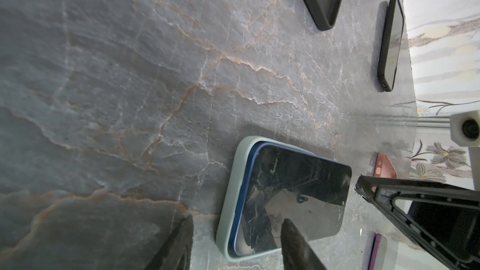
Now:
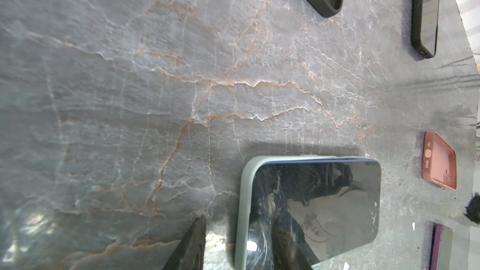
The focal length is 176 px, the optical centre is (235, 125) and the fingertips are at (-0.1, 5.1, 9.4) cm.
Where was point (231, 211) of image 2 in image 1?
[220, 183]
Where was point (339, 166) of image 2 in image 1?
[323, 164]
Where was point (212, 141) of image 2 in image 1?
[213, 110]
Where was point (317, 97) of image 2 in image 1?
[305, 97]
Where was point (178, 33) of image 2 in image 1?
out of view
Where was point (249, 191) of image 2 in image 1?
[242, 166]
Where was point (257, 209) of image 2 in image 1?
[254, 184]
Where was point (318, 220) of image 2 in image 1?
[299, 206]
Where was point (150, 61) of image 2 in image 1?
[169, 15]
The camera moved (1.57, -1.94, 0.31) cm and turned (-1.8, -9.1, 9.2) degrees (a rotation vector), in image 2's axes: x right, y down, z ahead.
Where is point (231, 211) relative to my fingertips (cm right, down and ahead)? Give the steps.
Same point in image 1: (220, 183)
Lens distortion: small
Without the rotation = (220, 183) rotated by (1.8, 9.1, -9.2) degrees = (257, 177)
Shift in y = 177 − 211 = -34 px
Pixels from centre = 177 − 125 = 52 px
Depth = (focal length × move down − pixels from centre × move ahead) ÷ shift = (176 × (-1.94) − 52 × 0.31) ÷ (-34) = (-341.44 − 16.12) ÷ (-34) = -357.56 ÷ (-34) = 10.5 cm
Right of the camera ≈ -0.3 cm
Down from the camera ≈ 4.8 cm
From the fingertips = (right, down, depth) − fingertips = (-0.3, 4.8, 10.5) − (-0.1, 5.1, 9.4) = (-0.2, -0.3, 1.1) cm
Is that point where the fingertips would close? maybe
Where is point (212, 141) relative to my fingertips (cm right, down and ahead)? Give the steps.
Same point in image 1: (213, 110)
Lens distortion: small
Without the rotation = (213, 110) rotated by (1.8, 9.1, -9.2) degrees = (238, 106)
Shift in y = 106 − 141 = -35 px
Pixels from centre = 106 − 125 = -19 px
Depth = (focal length × move down − pixels from centre × move ahead) ÷ shift = (176 × (-1.94) − (-19) × 0.31) ÷ (-35) = (-341.44 − (-5.89)) ÷ (-35) = -335.55 ÷ (-35) = 9.6 cm
Right of the camera = (x − centre x) × depth ÷ focal length = (212 − 235) × 9.6 ÷ 176 = -1.3 cm
Down from the camera = (y − centre y) × depth ÷ focal length = (141 − 125) × 9.6 ÷ 176 = 0.9 cm
From the fingertips = (right, down, depth) − fingertips = (-1.3, 0.9, 9.6) − (-0.1, 5.1, 9.4) = (-1.2, -4.2, 0.2) cm
Is that point where the fingertips would close? no
